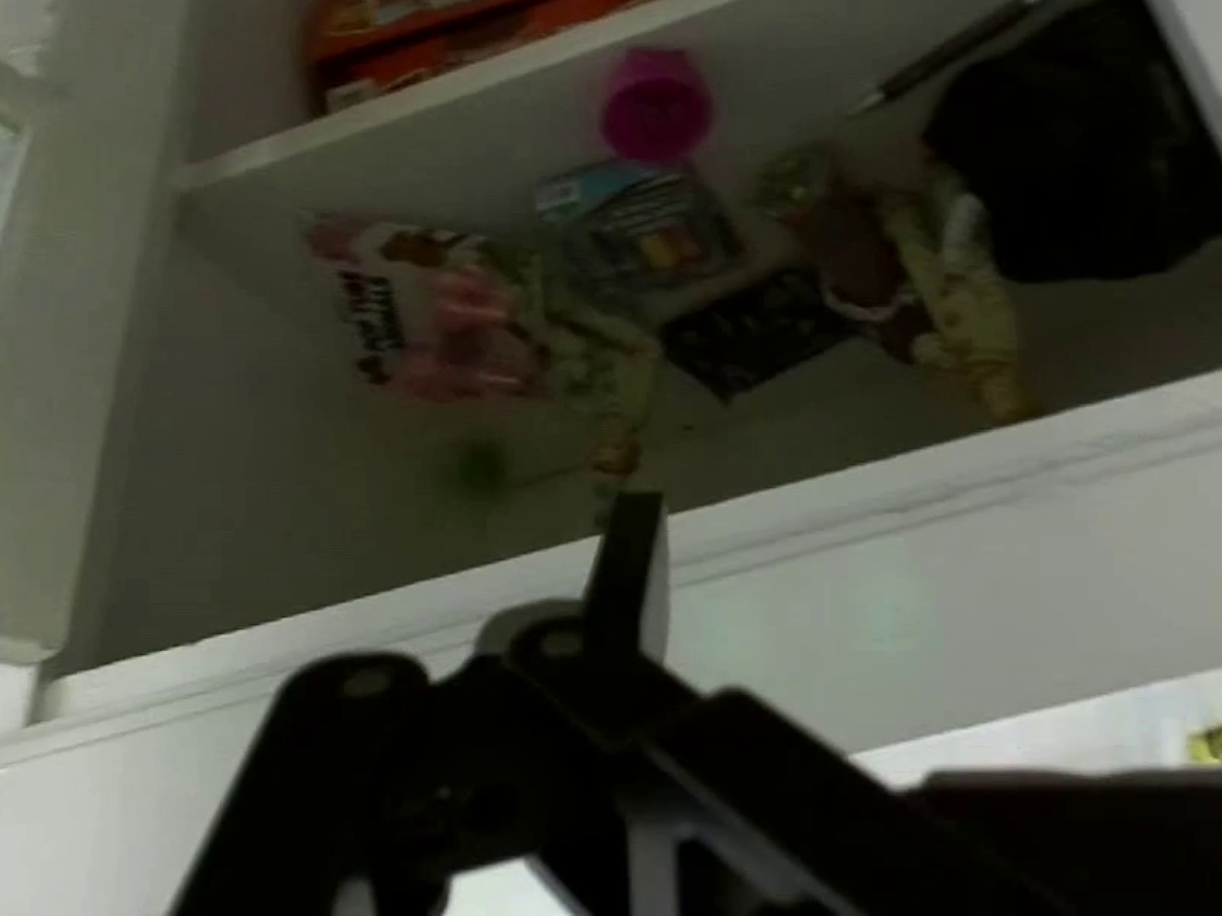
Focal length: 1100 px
- Find the true width of the pink cup seen at (657,106). [inches] No need to be exact.
= 2
